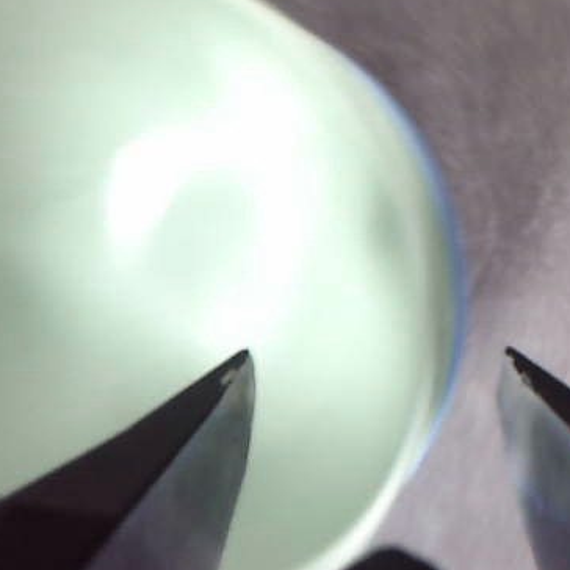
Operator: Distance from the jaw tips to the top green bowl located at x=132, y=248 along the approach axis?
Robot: 0.084 m
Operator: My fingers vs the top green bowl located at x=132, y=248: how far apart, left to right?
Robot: 0.075 m left
